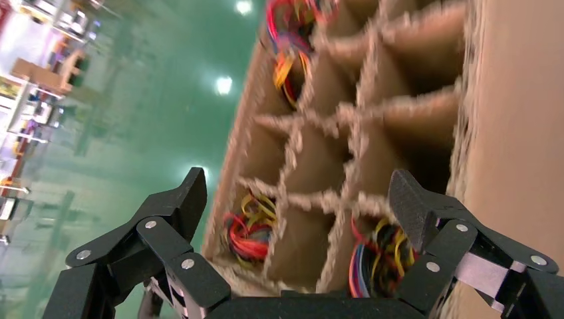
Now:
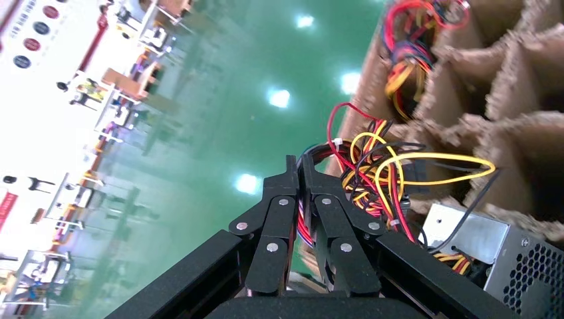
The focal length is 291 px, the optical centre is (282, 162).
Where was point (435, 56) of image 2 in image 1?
[314, 47]
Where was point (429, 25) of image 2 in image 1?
[307, 15]
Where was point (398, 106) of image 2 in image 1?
[289, 95]
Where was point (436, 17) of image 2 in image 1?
[313, 6]
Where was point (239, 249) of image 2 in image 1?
on the gripper
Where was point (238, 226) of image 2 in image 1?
on the gripper
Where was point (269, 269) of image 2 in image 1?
on the gripper
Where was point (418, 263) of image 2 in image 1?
on the gripper
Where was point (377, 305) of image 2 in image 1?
on the gripper
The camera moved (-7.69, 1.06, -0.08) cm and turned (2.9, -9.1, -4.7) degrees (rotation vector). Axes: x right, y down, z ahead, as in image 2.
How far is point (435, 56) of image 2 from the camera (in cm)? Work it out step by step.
In image 1: (314, 47)
Lens distortion: small
Without the rotation = (314, 47) rotated by (-2.9, 9.1, 4.7) degrees = (370, 65)
Disparity in x = 370 - 435 = -65 px
Pixels from centre = 370 - 282 = 88 px
Depth = (focal length * move right - pixels from centre * move ahead) / disparity = (291 * (-7.69) - 88 * (-0.08)) / (-65) = (-2237.79 - (-7.04)) / (-65) = -2230.75 / (-65) = 34.3 cm
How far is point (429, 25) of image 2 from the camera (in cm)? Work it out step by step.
In image 1: (307, 15)
Lens distortion: small
Without the rotation = (307, 15) rotated by (-2.9, 9.1, 4.7) degrees = (365, 33)
Disparity in x = 365 - 429 = -64 px
Pixels from centre = 365 - 282 = 83 px
Depth = (focal length * move right - pixels from centre * move ahead) / disparity = (291 * (-7.69) - 83 * (-0.08)) / (-64) = (-2237.79 - (-6.64)) / (-64) = -2231.15 / (-64) = 34.9 cm
